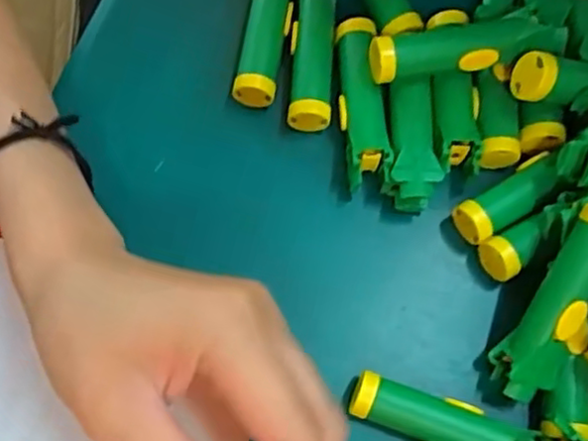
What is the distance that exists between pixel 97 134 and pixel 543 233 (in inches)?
8.47

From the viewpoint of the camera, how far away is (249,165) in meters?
0.323

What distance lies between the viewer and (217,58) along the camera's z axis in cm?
33.7

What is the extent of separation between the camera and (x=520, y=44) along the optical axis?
0.304m

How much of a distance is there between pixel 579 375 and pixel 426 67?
0.145 m

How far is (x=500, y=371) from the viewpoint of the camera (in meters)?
0.283

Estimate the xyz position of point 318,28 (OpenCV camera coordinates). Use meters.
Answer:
(0.010, -0.090, 0.331)

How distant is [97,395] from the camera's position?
0.649 feet

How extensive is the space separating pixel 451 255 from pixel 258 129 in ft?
0.355

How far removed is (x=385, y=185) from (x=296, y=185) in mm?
41

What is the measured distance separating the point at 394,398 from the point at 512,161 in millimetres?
122

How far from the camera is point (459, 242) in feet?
1.025

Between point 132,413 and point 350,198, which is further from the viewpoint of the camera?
point 350,198

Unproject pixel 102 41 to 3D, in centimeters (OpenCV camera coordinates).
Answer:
(-10.3, -9.4, 35.8)

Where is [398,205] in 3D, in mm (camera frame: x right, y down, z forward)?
(46, -6, 310)

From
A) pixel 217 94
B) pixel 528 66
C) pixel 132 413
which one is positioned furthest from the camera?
pixel 217 94

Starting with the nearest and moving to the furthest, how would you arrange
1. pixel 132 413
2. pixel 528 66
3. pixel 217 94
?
pixel 132 413
pixel 528 66
pixel 217 94

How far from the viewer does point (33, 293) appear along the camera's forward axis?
21.6cm

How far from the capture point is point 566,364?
277 millimetres

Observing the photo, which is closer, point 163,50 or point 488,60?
point 488,60

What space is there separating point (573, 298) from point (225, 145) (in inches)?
6.56

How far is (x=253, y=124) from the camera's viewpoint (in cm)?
32.7
